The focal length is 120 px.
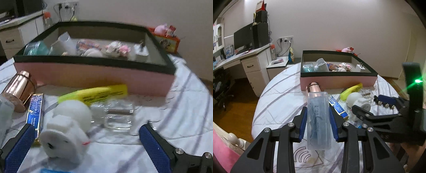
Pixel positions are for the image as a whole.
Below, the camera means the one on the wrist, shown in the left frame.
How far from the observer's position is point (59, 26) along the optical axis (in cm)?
33.8

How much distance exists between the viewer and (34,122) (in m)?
0.130

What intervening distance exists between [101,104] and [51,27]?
10.80 inches

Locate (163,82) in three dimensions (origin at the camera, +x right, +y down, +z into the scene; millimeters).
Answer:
(90, -6, 182)

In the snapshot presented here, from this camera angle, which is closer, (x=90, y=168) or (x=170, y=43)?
(x=90, y=168)

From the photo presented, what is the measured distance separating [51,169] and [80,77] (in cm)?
13.5

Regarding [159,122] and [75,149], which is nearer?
[75,149]

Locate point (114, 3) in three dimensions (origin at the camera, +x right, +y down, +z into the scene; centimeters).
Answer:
(10.7, -81.9, 104.4)

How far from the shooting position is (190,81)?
23.9 centimetres

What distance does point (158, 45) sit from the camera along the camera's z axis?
240 millimetres

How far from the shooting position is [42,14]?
1.011 meters

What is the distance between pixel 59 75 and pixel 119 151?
0.467 feet

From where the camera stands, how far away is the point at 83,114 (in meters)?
0.126

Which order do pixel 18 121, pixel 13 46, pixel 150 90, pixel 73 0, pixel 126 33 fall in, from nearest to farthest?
pixel 18 121
pixel 150 90
pixel 126 33
pixel 13 46
pixel 73 0

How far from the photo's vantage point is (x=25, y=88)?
0.508 feet

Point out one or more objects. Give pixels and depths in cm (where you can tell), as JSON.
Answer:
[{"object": "copper cup", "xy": [18, 91], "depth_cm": 14.3}, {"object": "pink box", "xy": [89, 74], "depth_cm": 18.3}, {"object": "glass bottle", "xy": [117, 117]}, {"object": "white ball", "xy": [75, 111], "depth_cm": 12.2}, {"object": "yellow highlighter", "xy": [95, 93], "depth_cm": 16.9}]

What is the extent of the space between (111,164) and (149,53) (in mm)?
264

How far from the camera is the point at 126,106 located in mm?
168
